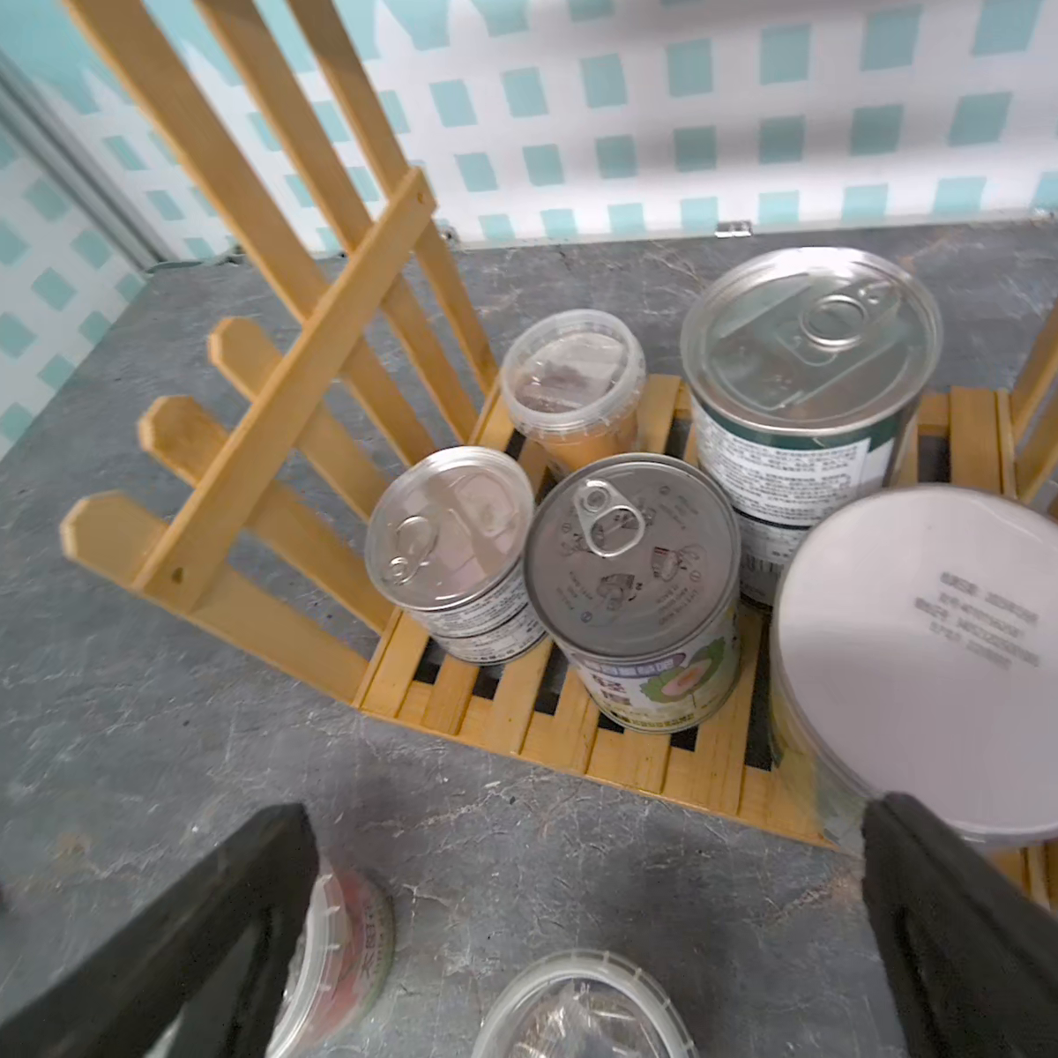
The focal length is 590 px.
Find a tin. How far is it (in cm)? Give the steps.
Location: (636, 526)
Edges: (527, 592), (737, 592)
Size in the image = 737 − 527 = 210 px
True size ≈ 7.1 cm
Distance = focal length × true size ÷ size in the image = 590 × 7.1 ÷ 210 = 19.9 cm
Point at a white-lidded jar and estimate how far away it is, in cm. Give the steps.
Location: (571, 372)
Edges: (508, 412), (644, 364)
Size in the image = √((644 − 508)² + (412 − 364)²) = 144 px
True size ≈ 6.7 cm
Distance = focal length × true size ÷ size in the image = 590 × 6.7 ÷ 144 = 27.5 cm
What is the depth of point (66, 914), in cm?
29.1
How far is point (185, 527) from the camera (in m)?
0.20
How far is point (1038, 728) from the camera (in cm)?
13.6
